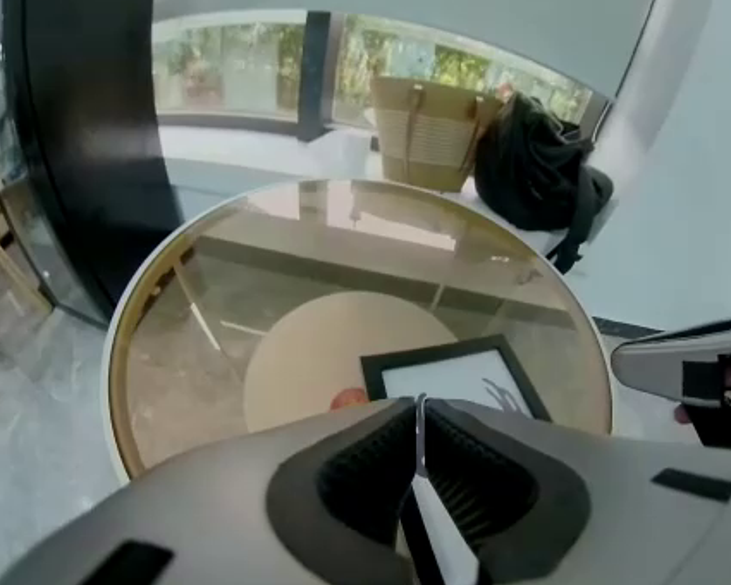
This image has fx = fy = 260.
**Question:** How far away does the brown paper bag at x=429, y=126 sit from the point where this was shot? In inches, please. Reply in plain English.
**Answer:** Seen from the camera, the brown paper bag at x=429, y=126 lies at a depth of 21in.

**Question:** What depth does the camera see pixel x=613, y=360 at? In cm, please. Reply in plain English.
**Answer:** In this image, the depth of pixel x=613, y=360 is roughly 12cm.

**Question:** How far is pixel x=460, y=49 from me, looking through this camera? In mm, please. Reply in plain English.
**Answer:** The distance from the camera to pixel x=460, y=49 is 614mm.

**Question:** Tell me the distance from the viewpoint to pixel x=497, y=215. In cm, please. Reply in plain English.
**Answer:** In camera coordinates, pixel x=497, y=215 has a depth of 60cm.

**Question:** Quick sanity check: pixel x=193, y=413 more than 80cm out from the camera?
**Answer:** no

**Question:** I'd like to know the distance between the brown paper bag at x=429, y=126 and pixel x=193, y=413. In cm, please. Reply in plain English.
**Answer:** The brown paper bag at x=429, y=126 and pixel x=193, y=413 sit about 87cm from each other.

